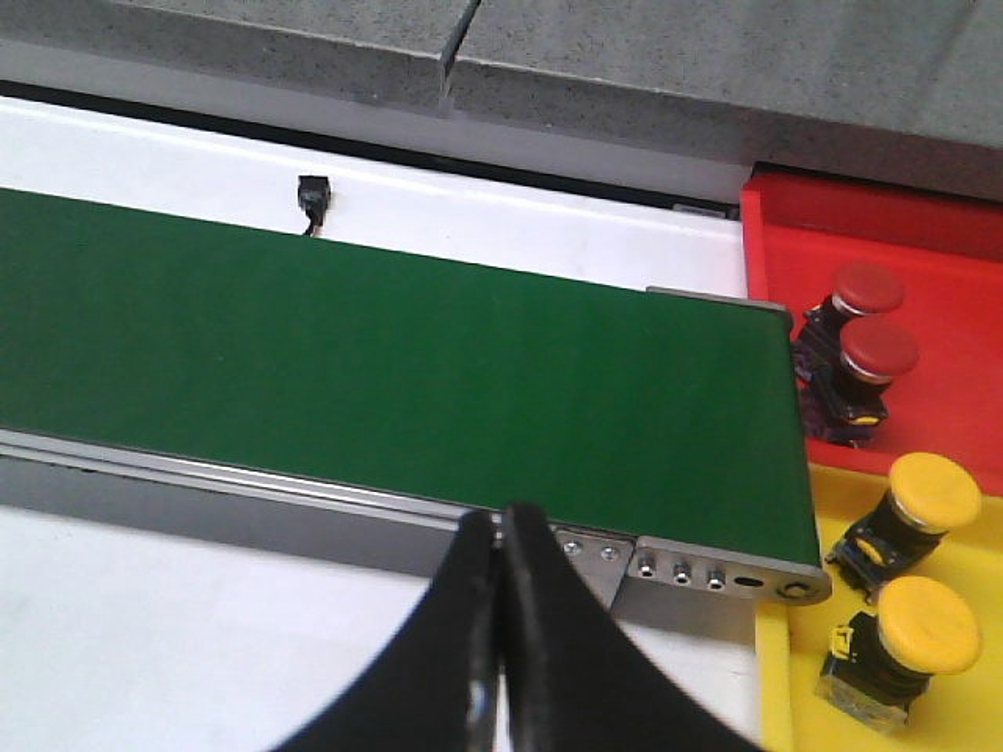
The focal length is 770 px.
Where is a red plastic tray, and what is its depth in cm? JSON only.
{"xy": [806, 223], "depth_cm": 56.1}
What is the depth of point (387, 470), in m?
0.33
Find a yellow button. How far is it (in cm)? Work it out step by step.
Position in the image: (928, 627)
Endpoints: (878, 625), (977, 625)
Apparent span = 977 − 878 = 99 px
Real span ≈ 3.6 cm
Depth = focal length × real span ÷ apparent span = 770 × 3.6 ÷ 99 = 28.0 cm
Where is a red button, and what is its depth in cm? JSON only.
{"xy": [875, 343], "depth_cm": 38.5}
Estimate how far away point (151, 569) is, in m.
0.37
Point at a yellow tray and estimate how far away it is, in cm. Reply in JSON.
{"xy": [959, 716], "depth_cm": 34.4}
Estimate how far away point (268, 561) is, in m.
0.37
